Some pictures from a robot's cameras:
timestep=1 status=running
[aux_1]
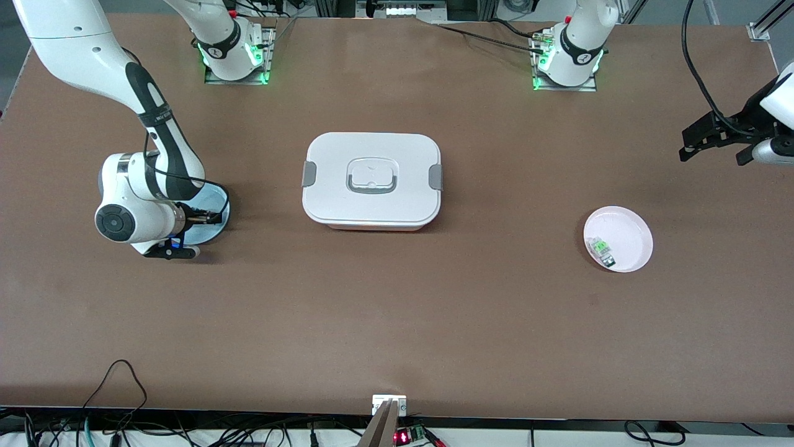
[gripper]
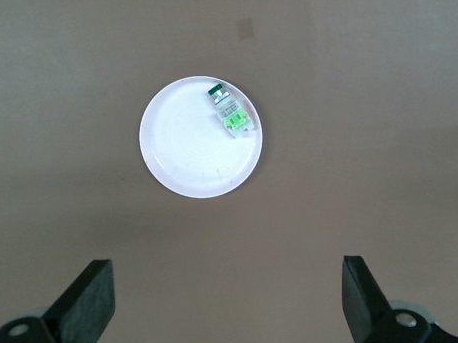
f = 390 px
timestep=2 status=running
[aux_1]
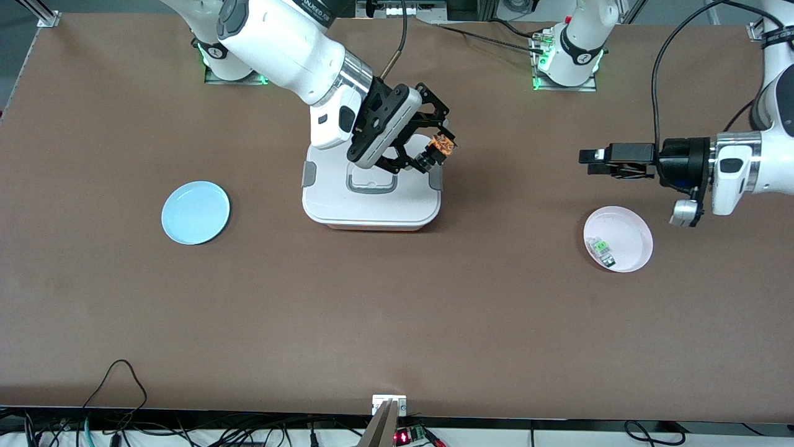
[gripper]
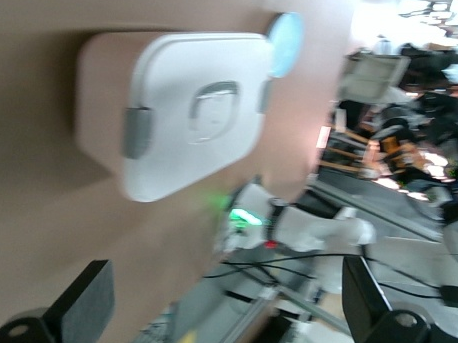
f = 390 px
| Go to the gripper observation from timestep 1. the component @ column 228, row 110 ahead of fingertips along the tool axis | 41.0cm |
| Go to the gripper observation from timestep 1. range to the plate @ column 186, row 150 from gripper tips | 44.5cm |
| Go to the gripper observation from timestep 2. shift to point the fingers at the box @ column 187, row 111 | 8.5cm left; 4.0cm up |
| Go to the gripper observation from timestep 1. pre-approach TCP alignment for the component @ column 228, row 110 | 3.0cm left; 3.9cm up |
